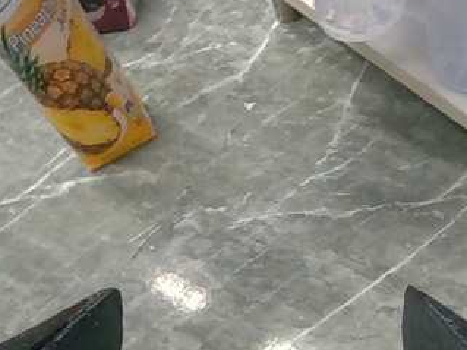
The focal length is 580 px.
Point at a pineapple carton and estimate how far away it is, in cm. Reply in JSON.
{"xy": [63, 59], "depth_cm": 43.2}
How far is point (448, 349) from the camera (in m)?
0.104
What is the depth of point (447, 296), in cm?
40.3
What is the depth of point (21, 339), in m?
0.108
